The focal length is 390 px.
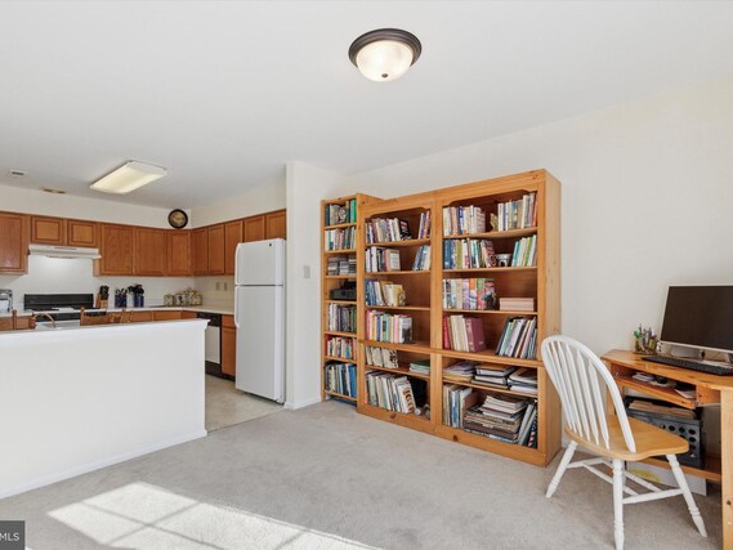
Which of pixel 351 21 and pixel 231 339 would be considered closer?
pixel 351 21

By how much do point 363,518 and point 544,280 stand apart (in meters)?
1.82

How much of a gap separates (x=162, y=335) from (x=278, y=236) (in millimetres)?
1919

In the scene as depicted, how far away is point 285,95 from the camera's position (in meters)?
2.47

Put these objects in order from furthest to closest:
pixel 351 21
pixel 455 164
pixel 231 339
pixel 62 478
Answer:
pixel 231 339 > pixel 455 164 > pixel 62 478 > pixel 351 21

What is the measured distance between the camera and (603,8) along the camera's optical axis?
1.75 meters

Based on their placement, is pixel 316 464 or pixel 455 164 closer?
pixel 316 464

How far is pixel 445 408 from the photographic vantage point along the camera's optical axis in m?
3.08

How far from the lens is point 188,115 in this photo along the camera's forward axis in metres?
2.72

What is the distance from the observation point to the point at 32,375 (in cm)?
222

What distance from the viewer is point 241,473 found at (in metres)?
2.40

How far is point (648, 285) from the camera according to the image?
259 centimetres

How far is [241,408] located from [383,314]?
165 cm

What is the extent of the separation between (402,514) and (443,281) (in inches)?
65.8

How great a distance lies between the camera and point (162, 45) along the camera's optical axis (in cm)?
190

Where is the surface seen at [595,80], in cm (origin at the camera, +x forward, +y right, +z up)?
(238, 136, 116)

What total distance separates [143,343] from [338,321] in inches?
69.4

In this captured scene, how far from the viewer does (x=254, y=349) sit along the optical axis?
3.95m

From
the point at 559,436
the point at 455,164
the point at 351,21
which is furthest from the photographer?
the point at 455,164

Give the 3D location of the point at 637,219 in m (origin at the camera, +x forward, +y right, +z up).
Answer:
(2.64, 1.77, 0.36)

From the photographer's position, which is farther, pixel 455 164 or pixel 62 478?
pixel 455 164

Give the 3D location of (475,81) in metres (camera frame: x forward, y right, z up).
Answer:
(2.36, 0.65, 1.16)

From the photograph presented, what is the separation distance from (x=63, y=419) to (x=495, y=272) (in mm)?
3229
